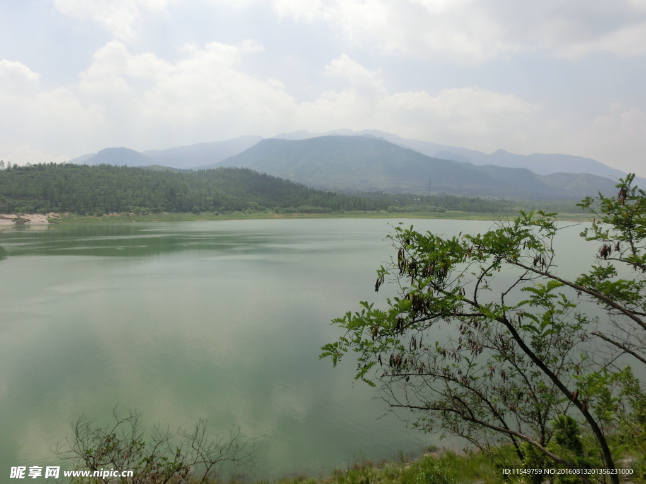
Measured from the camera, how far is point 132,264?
980 inches

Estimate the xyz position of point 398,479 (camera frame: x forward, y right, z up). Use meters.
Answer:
(5.27, 1.08, -3.40)

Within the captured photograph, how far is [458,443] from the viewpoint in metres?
6.50

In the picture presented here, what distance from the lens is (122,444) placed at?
6250mm

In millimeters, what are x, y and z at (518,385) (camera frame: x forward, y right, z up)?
(6688, 3556, -2605)

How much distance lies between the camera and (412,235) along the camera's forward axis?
3793 millimetres

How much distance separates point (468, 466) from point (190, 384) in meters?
6.07

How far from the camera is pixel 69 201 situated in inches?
2485

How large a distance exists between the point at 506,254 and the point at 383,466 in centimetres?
416

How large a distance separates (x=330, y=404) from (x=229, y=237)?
3756 centimetres

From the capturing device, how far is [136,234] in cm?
4403

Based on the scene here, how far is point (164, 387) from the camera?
27.6 feet

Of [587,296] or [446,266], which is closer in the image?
[446,266]

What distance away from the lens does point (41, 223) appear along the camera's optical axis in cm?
5634

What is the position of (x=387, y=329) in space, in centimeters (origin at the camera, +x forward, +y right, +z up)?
(351, 62, -84)

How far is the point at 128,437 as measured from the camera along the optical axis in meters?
6.57

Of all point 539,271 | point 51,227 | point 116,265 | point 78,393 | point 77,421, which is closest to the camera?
point 539,271

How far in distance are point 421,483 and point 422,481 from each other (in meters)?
0.03

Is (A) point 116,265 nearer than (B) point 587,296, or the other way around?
(B) point 587,296

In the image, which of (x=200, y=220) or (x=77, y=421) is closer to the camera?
(x=77, y=421)

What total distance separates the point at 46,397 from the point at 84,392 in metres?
0.69

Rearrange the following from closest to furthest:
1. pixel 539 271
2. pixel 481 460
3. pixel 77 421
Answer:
pixel 539 271, pixel 481 460, pixel 77 421

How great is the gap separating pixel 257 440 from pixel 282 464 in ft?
2.42
